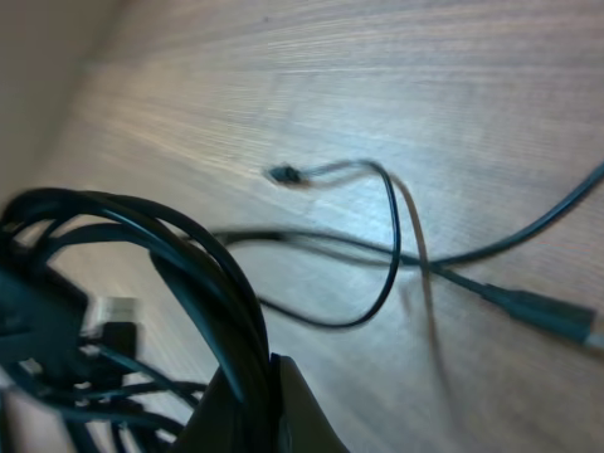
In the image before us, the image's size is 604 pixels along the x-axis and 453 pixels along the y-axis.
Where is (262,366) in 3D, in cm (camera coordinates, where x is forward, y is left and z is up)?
(8.2, 0.8, -2.8)

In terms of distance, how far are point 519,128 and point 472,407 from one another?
12.7cm

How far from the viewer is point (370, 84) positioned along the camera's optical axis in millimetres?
270

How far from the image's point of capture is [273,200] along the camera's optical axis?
291 millimetres

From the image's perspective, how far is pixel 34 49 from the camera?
2.331ft

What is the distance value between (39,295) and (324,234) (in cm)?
16.3

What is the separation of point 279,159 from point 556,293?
0.629ft

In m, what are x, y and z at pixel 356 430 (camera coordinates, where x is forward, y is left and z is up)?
(0.200, -0.026, -0.099)

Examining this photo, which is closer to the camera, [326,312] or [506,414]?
[506,414]

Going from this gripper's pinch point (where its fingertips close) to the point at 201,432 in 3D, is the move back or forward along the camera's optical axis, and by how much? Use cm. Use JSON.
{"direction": "back", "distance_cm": 3.6}

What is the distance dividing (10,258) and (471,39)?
245 millimetres

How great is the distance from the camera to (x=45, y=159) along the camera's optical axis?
2.423 feet

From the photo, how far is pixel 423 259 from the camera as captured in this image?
0.208 meters

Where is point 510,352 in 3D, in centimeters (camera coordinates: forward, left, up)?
(17.2, -8.4, -5.1)

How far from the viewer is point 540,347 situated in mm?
167

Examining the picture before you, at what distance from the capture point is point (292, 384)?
0.248 ft

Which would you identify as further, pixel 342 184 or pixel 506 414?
pixel 342 184

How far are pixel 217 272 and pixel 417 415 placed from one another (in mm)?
139

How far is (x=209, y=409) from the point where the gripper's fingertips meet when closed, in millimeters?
30

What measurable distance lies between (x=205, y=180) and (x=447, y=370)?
0.816ft

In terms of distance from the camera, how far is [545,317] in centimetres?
16.9

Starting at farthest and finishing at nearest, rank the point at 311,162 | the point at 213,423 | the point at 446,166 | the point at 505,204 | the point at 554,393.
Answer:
the point at 311,162 > the point at 446,166 > the point at 505,204 > the point at 554,393 > the point at 213,423

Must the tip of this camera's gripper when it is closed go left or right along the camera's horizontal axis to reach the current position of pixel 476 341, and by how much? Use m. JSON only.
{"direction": "right", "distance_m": 0.083}

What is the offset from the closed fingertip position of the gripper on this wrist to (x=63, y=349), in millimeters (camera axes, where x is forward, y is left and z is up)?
(34, 70, -6)

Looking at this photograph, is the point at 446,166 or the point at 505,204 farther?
the point at 446,166

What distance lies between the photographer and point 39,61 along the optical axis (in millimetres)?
722

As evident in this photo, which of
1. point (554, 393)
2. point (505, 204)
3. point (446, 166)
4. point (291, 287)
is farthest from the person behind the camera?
point (291, 287)
